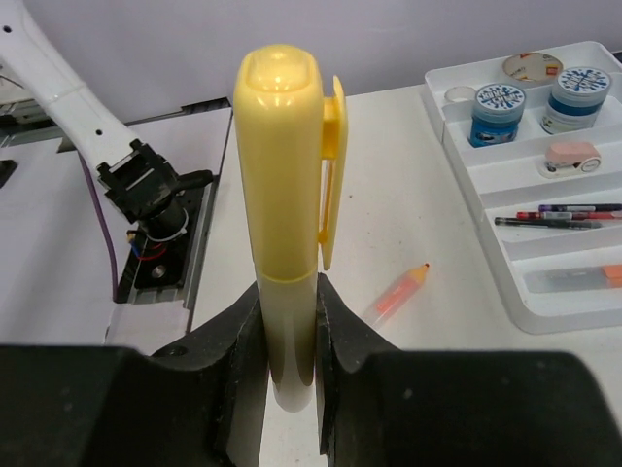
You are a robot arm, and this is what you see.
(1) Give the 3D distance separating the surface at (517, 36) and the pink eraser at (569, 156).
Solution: Looks like 310 mm.
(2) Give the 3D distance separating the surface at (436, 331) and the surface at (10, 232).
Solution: Looks like 703 mm.
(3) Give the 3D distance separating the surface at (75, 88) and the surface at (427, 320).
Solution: Looks like 461 mm.
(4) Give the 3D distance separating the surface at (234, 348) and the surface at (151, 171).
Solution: Looks like 432 mm.
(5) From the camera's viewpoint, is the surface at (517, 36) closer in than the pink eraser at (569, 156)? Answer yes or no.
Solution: no
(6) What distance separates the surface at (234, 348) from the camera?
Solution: Roughly 77 mm from the viewpoint.
